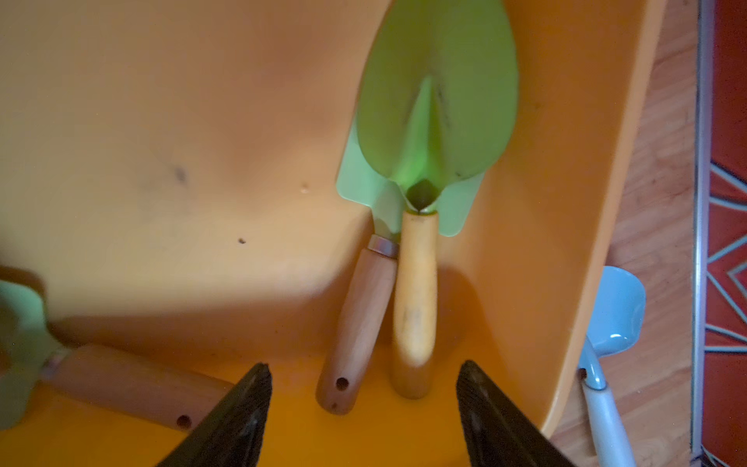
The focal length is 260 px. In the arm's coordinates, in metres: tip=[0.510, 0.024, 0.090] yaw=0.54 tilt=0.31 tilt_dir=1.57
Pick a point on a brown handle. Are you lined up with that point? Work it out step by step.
Brown handle: at (357, 323)
Where the gripper would land: (353, 312)
Gap right in the picture ~ 0.002 m
Gap up in the picture ~ -0.006 m
Picture right, in the arm's axes = (cos(yaw), sin(yaw)) = (cos(0.54), sin(0.54)) = (0.858, 0.514)
Picture up, in the arm's axes = (-sin(yaw), cos(yaw)) = (-0.514, 0.858)
Move = gap right * picture right + gap up * picture up = 0.002 * (0.858, 0.514) + (-0.006) * (-0.514, 0.858) = (0.005, -0.004) m
Goal = tip + move = (0.510, 0.024) + (0.005, -0.004) = (0.515, 0.020) m
Distance to move = sqrt(0.005**2 + (-0.004)**2) = 0.006 m
Lined up (within 0.02 m)? 0.006 < 0.02, so yes
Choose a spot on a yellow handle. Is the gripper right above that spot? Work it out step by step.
Yellow handle: at (416, 290)
Where the gripper would land: (353, 312)
Gap right in the picture ~ 0.032 m
Gap up in the picture ~ 0.012 m
Picture right, in the arm's axes = (cos(yaw), sin(yaw)) = (cos(0.54), sin(0.54)) = (0.858, 0.514)
Picture up, in the arm's axes = (-sin(yaw), cos(yaw)) = (-0.514, 0.858)
Move = gap right * picture right + gap up * picture up = 0.032 * (0.858, 0.514) + 0.012 * (-0.514, 0.858) = (0.021, 0.027) m
Goal = tip + move = (0.510, 0.024) + (0.021, 0.027) = (0.531, 0.051) m
Distance to move = sqrt(0.021**2 + 0.027**2) = 0.034 m
Lined up (within 0.02 m)? 0.034 >= 0.02, so no
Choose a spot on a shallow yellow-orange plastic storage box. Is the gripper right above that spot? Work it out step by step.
Shallow yellow-orange plastic storage box: at (161, 112)
Where the gripper would land: (353, 312)
Gap right in the picture ~ -0.087 m
Gap up in the picture ~ 0.092 m
Picture right, in the arm's axes = (cos(yaw), sin(yaw)) = (cos(0.54), sin(0.54)) = (0.858, 0.514)
Picture up, in the arm's axes = (-sin(yaw), cos(yaw)) = (-0.514, 0.858)
Move = gap right * picture right + gap up * picture up = -0.087 * (0.858, 0.514) + 0.092 * (-0.514, 0.858) = (-0.122, 0.034) m
Goal = tip + move = (0.510, 0.024) + (-0.122, 0.034) = (0.388, 0.058) m
Distance to move = sqrt((-0.122)**2 + 0.034**2) = 0.127 m
Lined up (within 0.02 m)? 0.127 >= 0.02, so no
